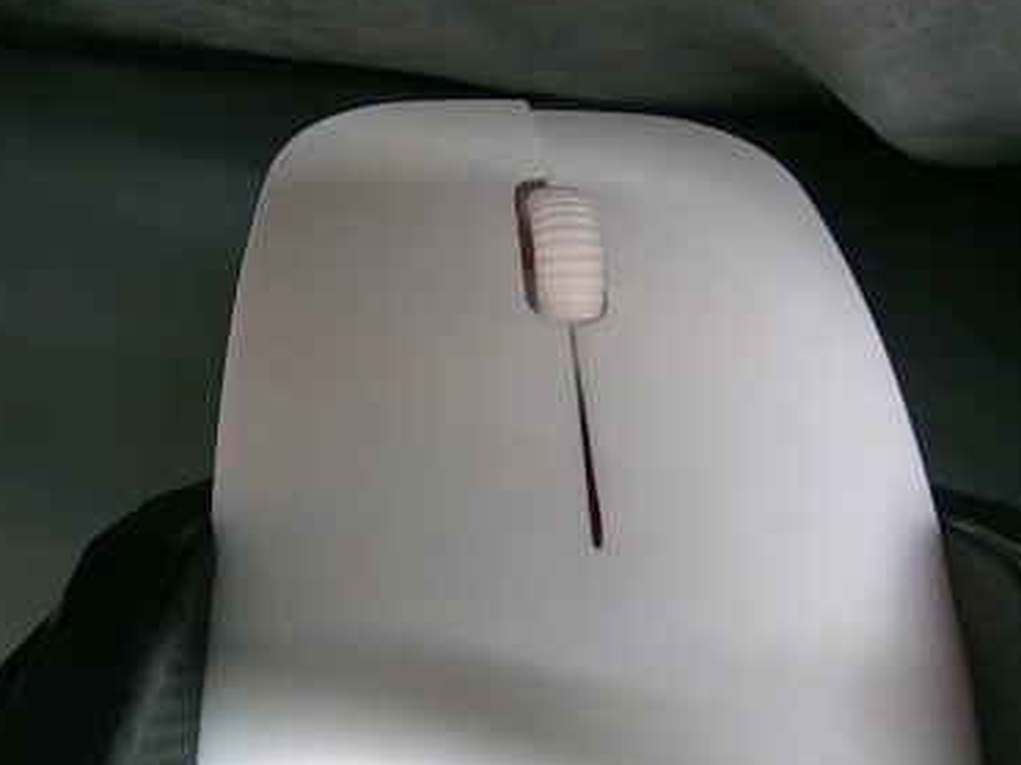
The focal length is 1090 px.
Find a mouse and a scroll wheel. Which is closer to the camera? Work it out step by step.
Mouse: pixel (593, 760), depth ≈ 7.3 cm
Scroll wheel: pixel (557, 210), depth ≈ 10.0 cm
Comparison: 7.3 < 10.0
Closer: mouse
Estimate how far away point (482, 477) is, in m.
0.08
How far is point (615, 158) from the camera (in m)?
0.11
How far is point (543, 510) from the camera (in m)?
0.08
